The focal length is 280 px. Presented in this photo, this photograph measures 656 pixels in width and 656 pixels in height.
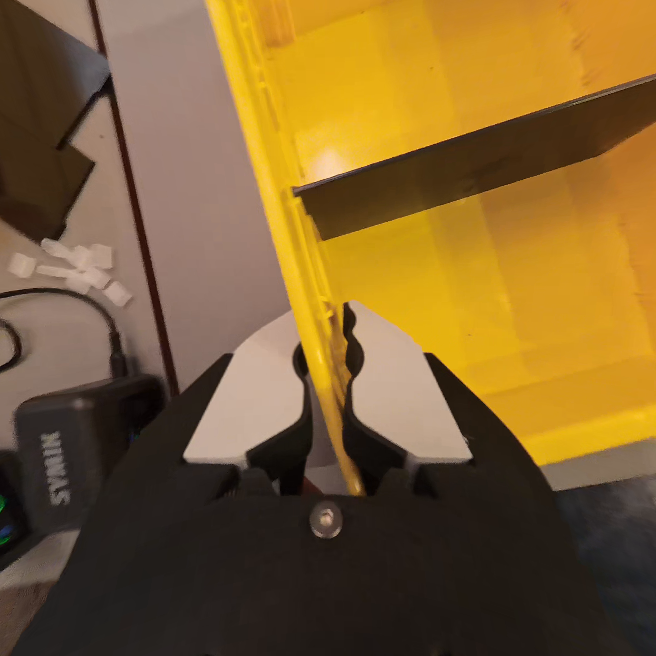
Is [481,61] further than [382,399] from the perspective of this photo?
Yes

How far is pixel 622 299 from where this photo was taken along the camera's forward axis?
173 millimetres

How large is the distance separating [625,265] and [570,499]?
186 millimetres

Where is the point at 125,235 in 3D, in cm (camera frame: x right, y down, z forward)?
(-14.8, -6.8, 20.1)

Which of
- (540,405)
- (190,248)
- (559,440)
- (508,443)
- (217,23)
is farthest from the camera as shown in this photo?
(190,248)

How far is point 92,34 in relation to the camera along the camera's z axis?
0.643 feet

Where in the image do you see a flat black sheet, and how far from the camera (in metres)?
(35, 134), 0.199 metres

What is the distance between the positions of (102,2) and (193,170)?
128 millimetres

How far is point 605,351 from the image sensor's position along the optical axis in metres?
0.176

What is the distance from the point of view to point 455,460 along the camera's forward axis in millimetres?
62

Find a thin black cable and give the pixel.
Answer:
(106,319)

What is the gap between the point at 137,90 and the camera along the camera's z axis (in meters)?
0.187

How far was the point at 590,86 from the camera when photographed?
16.7 centimetres

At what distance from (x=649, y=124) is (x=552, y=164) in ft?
0.137

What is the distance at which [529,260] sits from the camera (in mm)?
176

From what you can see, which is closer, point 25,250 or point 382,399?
point 382,399

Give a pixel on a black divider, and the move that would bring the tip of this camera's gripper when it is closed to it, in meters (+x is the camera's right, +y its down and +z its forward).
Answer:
(461, 185), offset (0.074, -0.069, 0.010)

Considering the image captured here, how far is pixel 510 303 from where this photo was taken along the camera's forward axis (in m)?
0.177

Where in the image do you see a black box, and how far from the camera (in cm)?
(81,437), 14.6 cm

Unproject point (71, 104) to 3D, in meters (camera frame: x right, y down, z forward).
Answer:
(-0.184, -0.160, 0.198)

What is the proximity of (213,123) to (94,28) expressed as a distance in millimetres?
118
